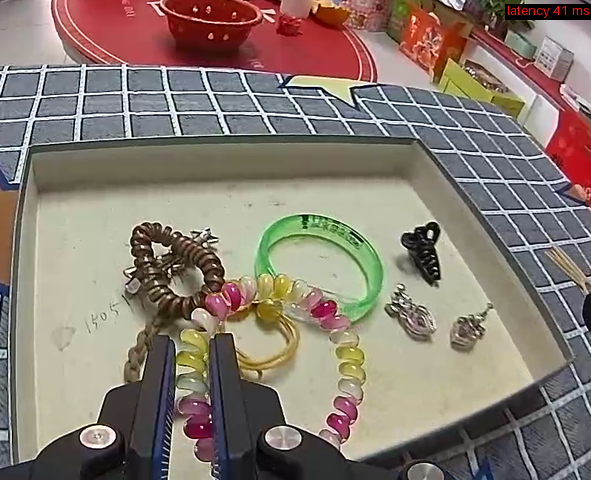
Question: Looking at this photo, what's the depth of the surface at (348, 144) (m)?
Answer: approximately 0.332m

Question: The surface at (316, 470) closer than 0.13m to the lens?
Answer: yes

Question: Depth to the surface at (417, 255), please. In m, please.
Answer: approximately 0.290m

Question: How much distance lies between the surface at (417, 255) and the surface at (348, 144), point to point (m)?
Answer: approximately 0.097m

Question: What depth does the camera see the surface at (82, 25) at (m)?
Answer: approximately 0.731m

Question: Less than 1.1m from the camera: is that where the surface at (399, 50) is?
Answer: no

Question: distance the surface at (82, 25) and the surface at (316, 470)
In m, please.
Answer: approximately 0.889m

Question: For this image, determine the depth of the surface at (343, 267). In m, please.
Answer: approximately 0.277m

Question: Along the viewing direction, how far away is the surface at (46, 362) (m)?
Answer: approximately 0.184m

